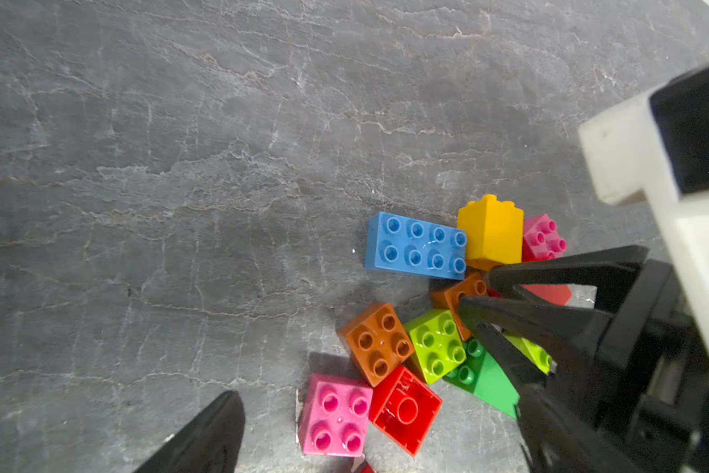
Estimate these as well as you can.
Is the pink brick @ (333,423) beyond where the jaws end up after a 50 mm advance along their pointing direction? no
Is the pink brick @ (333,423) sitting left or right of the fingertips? left
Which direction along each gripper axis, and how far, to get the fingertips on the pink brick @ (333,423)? left 22 mm, then down 60 mm, then forward 34 mm
